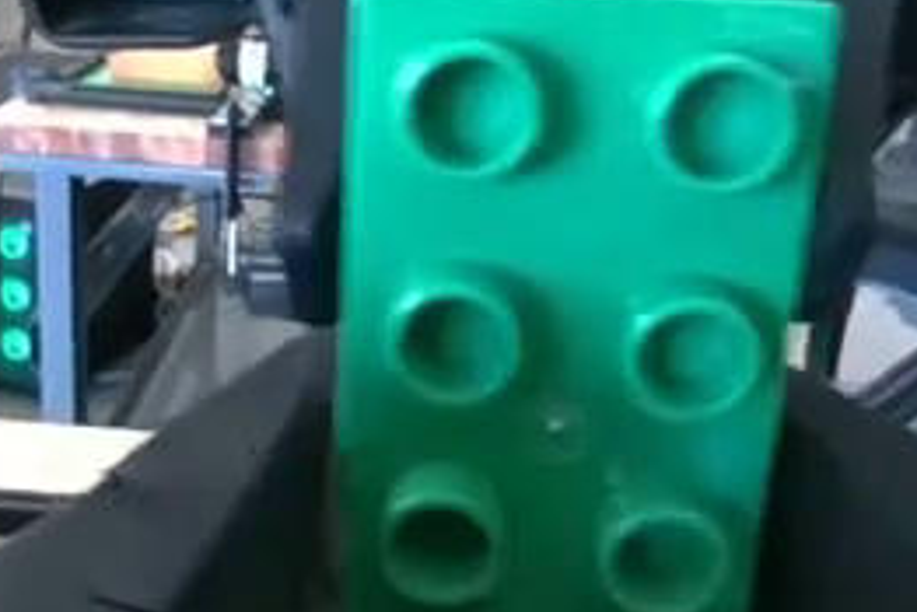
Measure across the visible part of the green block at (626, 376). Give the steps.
Real size: about 3.3 cm
Edges: (342, 355), (785, 389)
Size in the image = sqrt((785 - 342)^2 + (389 - 355)^2) = 444 px
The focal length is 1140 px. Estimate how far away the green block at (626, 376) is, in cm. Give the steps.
Depth = focal length * real size / size in the image = 1140 * 3.3 / 444 = 8.5 cm
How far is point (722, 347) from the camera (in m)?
0.082
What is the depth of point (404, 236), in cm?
8.2
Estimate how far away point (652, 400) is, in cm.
8.2
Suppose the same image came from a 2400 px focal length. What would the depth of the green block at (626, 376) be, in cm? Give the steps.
Depth = focal length * real size / size in the image = 2400 * 3.3 / 444 = 17.8 cm
